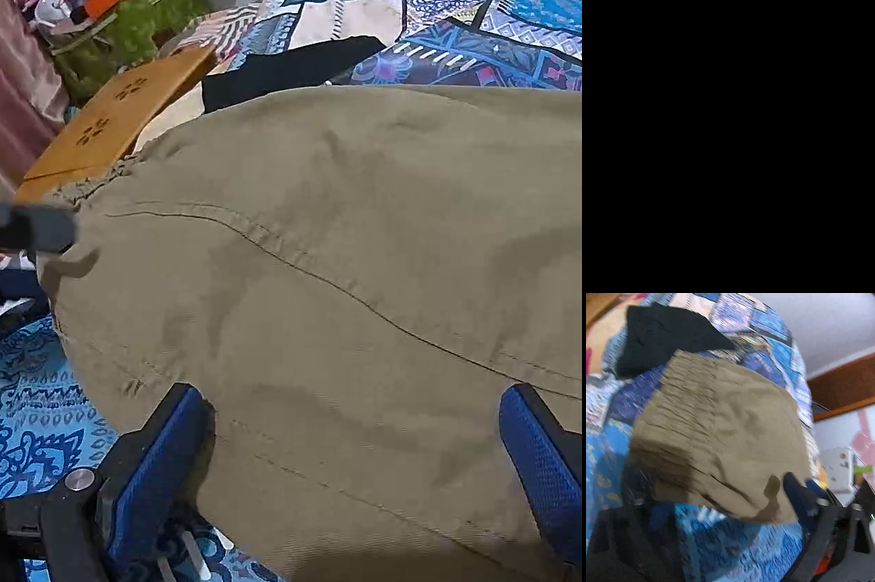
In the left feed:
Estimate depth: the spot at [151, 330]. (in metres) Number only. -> 0.142
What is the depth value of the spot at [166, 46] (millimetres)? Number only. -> 979
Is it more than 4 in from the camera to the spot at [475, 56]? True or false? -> True
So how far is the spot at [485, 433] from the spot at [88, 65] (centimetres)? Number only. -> 184.6
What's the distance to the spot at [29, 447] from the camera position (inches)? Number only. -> 4.8
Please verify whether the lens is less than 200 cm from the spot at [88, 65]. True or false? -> True
